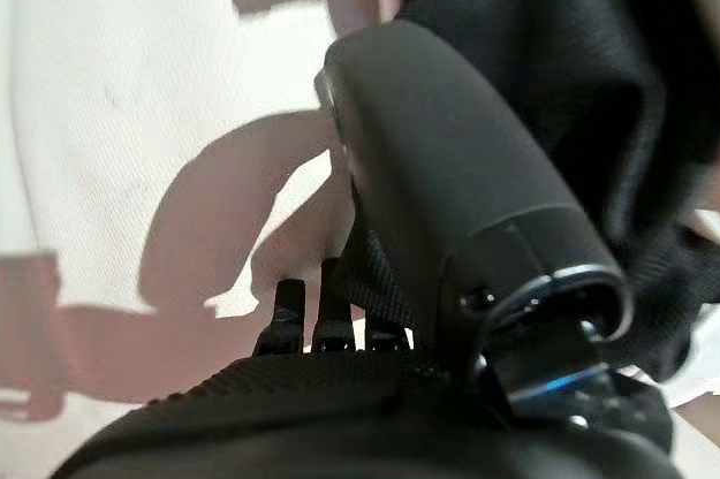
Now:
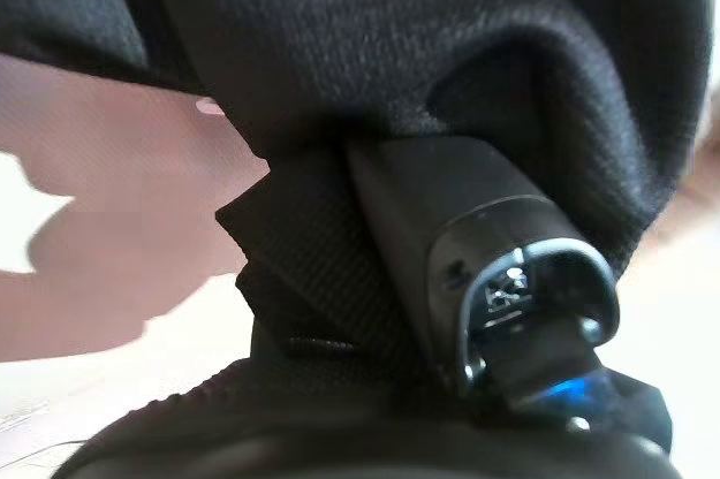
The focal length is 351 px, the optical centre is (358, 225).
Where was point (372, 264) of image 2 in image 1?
moved
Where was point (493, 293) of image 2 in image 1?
moved
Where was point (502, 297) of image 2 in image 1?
moved
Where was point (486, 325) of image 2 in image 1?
moved
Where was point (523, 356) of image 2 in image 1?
on the gripper
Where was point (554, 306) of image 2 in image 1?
on the gripper
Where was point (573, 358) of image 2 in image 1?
on the gripper
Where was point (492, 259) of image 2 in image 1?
moved
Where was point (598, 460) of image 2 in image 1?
on the gripper
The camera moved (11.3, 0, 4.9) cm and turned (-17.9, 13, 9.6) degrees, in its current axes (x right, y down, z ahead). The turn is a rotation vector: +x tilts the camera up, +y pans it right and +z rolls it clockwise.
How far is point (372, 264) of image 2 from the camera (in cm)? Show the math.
Same point in image 1: it moved, so can't triangulate
Depth by eye ≈ 6.9 cm
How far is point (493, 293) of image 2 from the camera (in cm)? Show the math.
Same point in image 1: it moved, so can't triangulate
Depth by eye ≈ 5.3 cm
